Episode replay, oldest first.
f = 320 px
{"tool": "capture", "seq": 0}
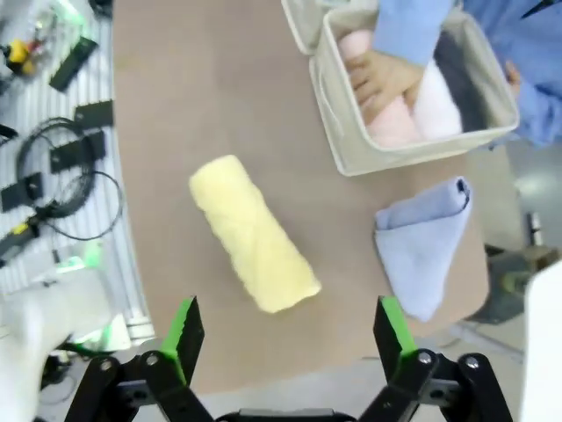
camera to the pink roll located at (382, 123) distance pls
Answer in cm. 42.3 cm.
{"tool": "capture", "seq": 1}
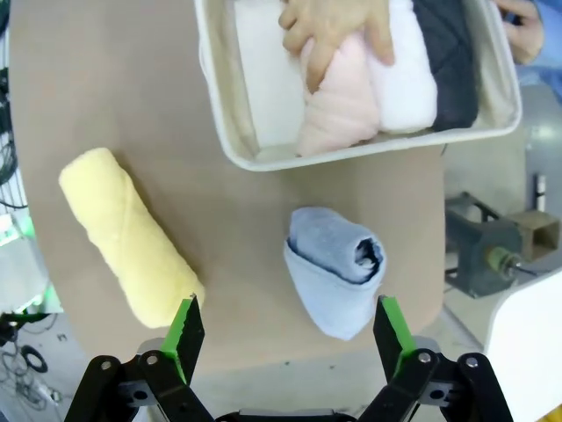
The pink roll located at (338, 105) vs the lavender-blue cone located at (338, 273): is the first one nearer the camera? No.
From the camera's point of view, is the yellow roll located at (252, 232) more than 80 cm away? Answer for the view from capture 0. No.
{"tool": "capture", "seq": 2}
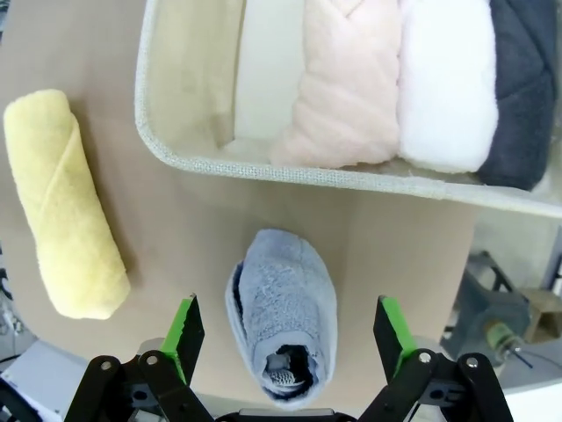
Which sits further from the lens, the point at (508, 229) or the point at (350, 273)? The point at (508, 229).
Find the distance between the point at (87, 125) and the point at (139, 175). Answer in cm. 8.4 cm.
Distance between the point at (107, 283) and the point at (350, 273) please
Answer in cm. 23.1 cm.
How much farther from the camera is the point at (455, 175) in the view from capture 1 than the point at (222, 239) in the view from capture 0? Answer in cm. 91.1 cm.
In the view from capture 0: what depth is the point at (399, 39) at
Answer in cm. 35.6 cm.
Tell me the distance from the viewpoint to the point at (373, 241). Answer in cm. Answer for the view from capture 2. 28.8 cm.
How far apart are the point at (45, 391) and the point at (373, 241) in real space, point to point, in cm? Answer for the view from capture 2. 179.2 cm.
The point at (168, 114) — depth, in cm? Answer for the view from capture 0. 48.1 cm.
